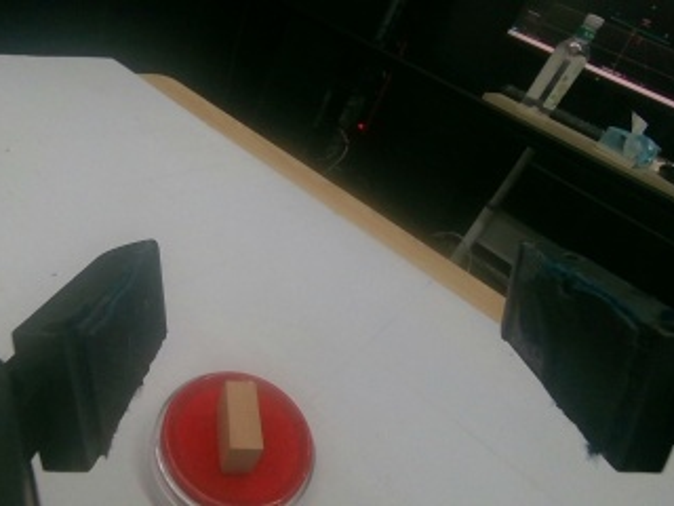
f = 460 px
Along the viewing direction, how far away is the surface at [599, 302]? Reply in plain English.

The depth of the surface at [599, 302] is 7.5 cm.

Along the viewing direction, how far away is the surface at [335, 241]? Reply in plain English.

The depth of the surface at [335, 241] is 43.8 cm.

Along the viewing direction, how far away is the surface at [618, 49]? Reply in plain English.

The depth of the surface at [618, 49] is 142.6 cm.

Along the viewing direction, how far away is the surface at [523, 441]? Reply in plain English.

The depth of the surface at [523, 441] is 32.3 cm.

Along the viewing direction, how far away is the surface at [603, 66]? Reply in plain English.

The depth of the surface at [603, 66] is 145.5 cm.

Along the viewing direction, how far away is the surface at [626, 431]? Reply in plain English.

The depth of the surface at [626, 431] is 7.1 cm.

